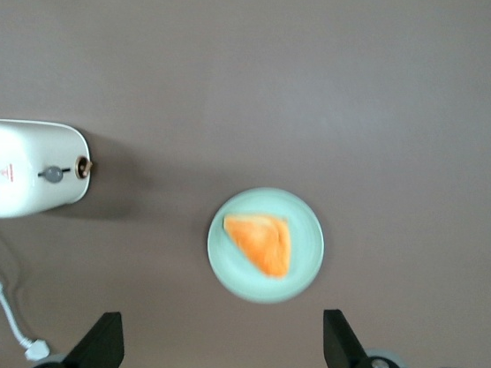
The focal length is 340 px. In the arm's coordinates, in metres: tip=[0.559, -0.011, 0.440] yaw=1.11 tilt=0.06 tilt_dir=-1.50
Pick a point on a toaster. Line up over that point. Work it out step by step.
Toaster: pixel (23, 168)
Where the gripper would land: (257, 180)
Error right in the image ≈ -0.298 m
Error up in the image ≈ 0.042 m
Image right, in the arm's axes = (cos(yaw), sin(yaw)) = (cos(1.11), sin(1.11)) = (0.445, 0.896)
Image up, in the arm's axes = (-sin(yaw), cos(yaw)) = (-0.896, 0.445)
Move = error right × image right + error up × image up = -0.298 × (0.445, 0.896) + 0.042 × (-0.896, 0.445) = (-0.170, -0.248) m
Goal = tip + move = (0.559, -0.011) + (-0.170, -0.248) = (0.389, -0.259) m
Length of the move = √((-0.170)² + (-0.248)²) = 0.301 m
Lined up already (within 0.02 m)? 0.301 ≥ 0.02, so no
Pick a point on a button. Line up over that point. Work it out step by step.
Button: pixel (52, 173)
Where the gripper would land: (257, 180)
Error right in the image ≈ -0.270 m
Error up in the image ≈ 0.033 m
Image right, in the arm's axes = (cos(yaw), sin(yaw)) = (cos(1.11), sin(1.11)) = (0.445, 0.896)
Image up, in the arm's axes = (-sin(yaw), cos(yaw)) = (-0.896, 0.445)
Move = error right × image right + error up × image up = -0.270 × (0.445, 0.896) + 0.033 × (-0.896, 0.445) = (-0.150, -0.227) m
Goal = tip + move = (0.559, -0.011) + (-0.150, -0.227) = (0.409, -0.238) m
Length of the move = √((-0.150)² + (-0.227)²) = 0.272 m
Lined up already (within 0.02 m)? 0.272 ≥ 0.02, so no
